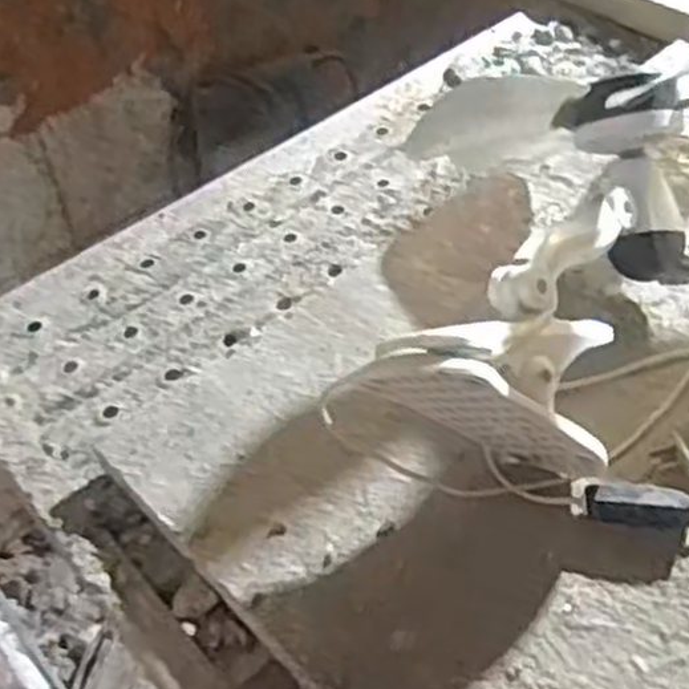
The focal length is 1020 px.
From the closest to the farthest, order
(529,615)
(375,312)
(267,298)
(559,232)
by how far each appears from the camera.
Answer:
(529,615), (559,232), (375,312), (267,298)

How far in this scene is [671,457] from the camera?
59.1 centimetres

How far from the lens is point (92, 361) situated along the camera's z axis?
0.772 meters

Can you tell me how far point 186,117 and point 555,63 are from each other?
25.93 inches

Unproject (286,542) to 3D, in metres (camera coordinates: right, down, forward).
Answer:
(-0.033, 0.114, 0.602)

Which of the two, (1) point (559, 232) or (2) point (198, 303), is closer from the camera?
(1) point (559, 232)

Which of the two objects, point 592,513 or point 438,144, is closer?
point 592,513

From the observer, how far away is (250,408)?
67.7cm

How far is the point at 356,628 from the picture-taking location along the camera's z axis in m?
0.553

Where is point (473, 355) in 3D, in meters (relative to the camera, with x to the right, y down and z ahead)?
(0.065, 0.005, 0.511)

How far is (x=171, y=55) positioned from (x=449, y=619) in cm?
104.9

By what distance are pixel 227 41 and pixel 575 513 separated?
104.6 centimetres

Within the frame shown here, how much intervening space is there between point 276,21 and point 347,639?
113.0 centimetres

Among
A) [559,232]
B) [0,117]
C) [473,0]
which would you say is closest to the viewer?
[559,232]

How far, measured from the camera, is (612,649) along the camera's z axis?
52.4 cm

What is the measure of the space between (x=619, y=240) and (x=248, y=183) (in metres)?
0.385

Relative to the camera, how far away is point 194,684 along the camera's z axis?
581 mm

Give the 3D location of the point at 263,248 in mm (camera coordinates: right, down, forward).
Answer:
(-66, -78, 835)

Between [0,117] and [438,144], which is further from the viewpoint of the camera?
[0,117]

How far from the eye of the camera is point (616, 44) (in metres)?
0.992

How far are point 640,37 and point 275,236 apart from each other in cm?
44.7

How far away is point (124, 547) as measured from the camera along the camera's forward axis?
64.8 centimetres

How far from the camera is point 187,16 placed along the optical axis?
1377mm
